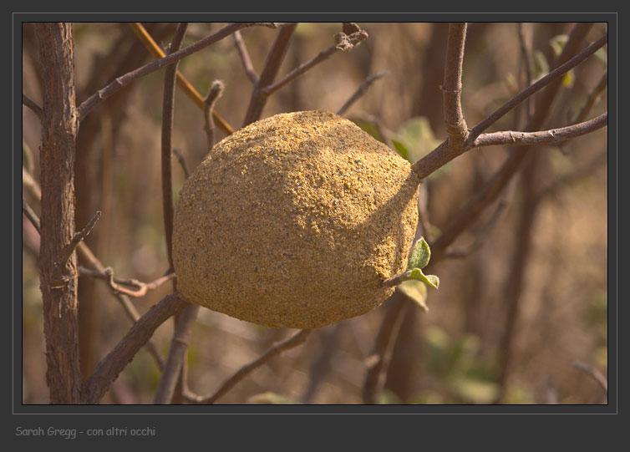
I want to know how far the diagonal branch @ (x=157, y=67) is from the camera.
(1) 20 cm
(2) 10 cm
(1) 20 cm

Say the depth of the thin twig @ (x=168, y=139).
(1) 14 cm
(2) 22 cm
(2) 22 cm

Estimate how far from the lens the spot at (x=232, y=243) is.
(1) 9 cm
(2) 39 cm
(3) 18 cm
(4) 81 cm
(3) 18 cm

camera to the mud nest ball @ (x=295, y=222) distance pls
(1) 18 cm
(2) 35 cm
(1) 18 cm

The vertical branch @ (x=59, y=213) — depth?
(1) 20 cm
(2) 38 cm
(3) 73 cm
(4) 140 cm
(1) 20 cm

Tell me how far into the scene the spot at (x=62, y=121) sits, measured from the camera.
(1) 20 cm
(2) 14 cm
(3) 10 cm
(1) 20 cm

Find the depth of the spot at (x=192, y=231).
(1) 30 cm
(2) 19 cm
(2) 19 cm

